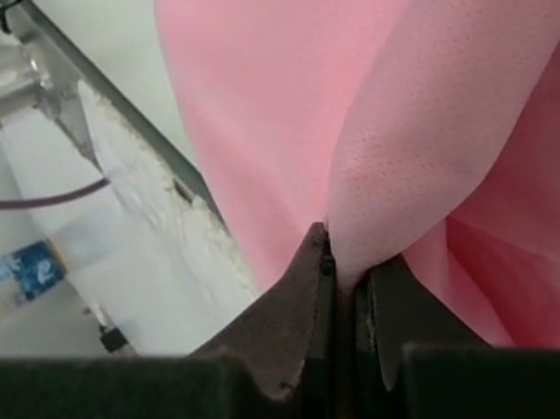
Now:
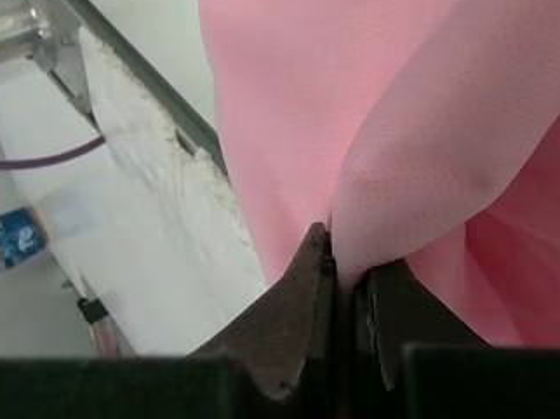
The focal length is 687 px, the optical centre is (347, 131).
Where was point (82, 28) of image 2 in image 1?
[81, 82]
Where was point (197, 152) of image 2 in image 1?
[194, 199]
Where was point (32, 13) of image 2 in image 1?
[33, 65]
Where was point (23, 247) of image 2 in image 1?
[42, 280]
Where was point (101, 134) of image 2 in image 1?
[105, 176]
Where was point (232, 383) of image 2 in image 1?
on the gripper
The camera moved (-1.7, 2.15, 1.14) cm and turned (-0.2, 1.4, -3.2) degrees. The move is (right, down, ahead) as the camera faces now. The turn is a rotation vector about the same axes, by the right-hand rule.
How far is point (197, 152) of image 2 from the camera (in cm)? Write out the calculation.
In image 1: (194, 199)
Lens distortion: small
Without the rotation = (194, 199) rotated by (0.2, -1.4, 3.2) degrees = (173, 188)
Parallax in y = 188 - 152 = 36 px
Pixels from centre = 188 - 131 = 57 px
Depth = (focal length * move down - pixels from centre * move ahead) / parallax = (687 * 2.15 - 57 * 1.14) / 36 = (1477.05 - 64.98) / 36 = 1412.07 / 36 = 39.2 cm
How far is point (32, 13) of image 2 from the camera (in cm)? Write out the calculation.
In image 1: (33, 65)
Lens distortion: small
Without the rotation = (33, 65) rotated by (0.2, -1.4, 3.2) degrees = (17, 44)
Parallax in y = 44 - 13 = 31 px
Pixels from centre = 44 - 131 = -87 px
Depth = (focal length * move down - pixels from centre * move ahead) / parallax = (687 * 2.15 - (-87) * 1.14) / 31 = (1477.05 - (-99.18)) / 31 = 1576.23 / 31 = 50.8 cm
